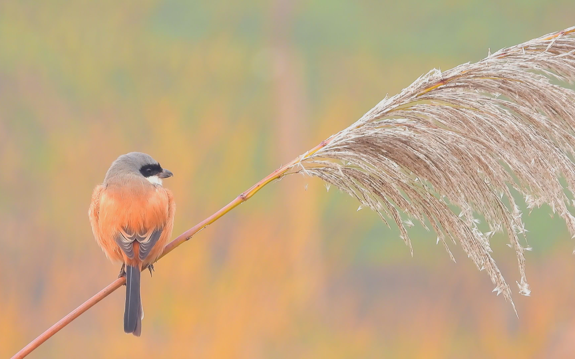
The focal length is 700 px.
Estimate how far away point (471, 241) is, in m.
0.619
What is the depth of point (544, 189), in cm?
62.1
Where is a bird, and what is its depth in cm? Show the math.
Location: (133, 223)
Edges: (133, 333), (134, 152)
Size in pixels = √((134 − 133)² + (333 − 152)²) = 181 px
Real size ≈ 20.0 cm
Distance from the camera = focal length × real size / size in pixels = 700 × 20.0 / 181 = 77.3 cm
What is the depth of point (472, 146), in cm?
62.1
